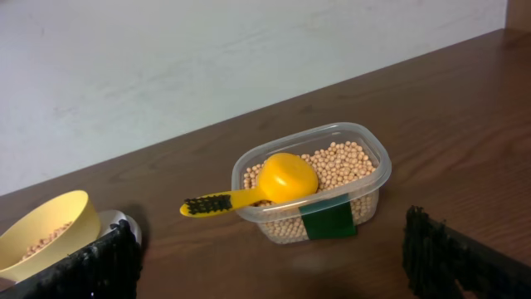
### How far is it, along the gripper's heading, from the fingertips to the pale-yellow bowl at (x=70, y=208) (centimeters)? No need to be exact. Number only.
23

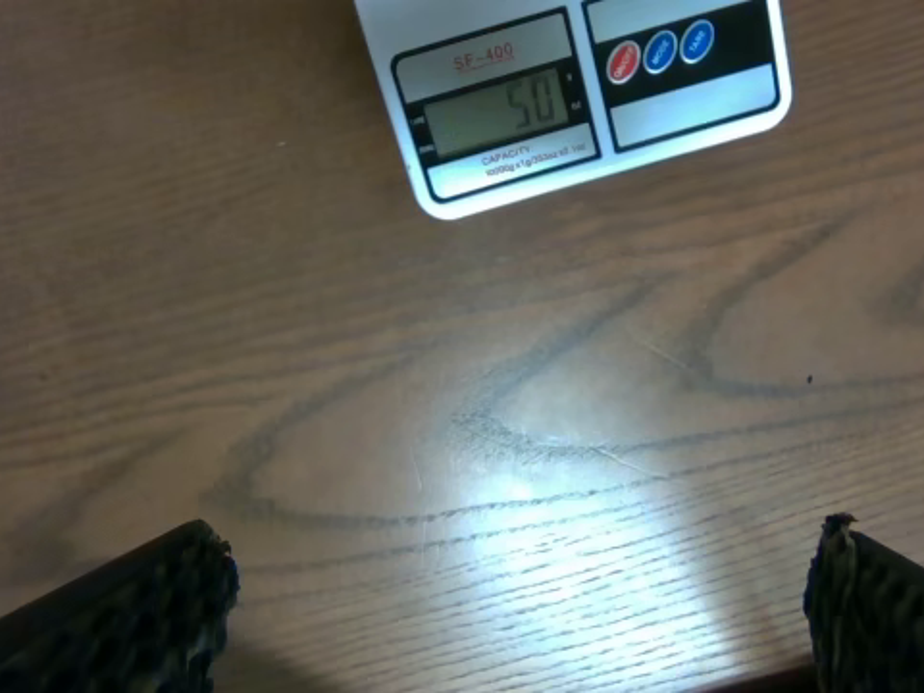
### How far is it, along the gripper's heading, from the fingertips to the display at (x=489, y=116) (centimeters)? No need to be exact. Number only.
18

